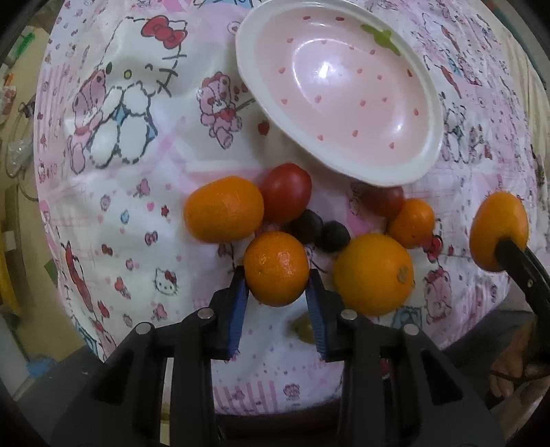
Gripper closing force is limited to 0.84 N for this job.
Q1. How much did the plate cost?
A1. I can't tell the plate's price from the photo.

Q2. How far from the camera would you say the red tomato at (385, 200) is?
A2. Approximately 142 millimeters.

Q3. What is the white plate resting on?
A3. The plate is resting on a patterned cloth with cartoon cats and hearts.

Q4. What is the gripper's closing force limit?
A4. 0.84 N

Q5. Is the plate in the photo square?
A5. No, it's round.

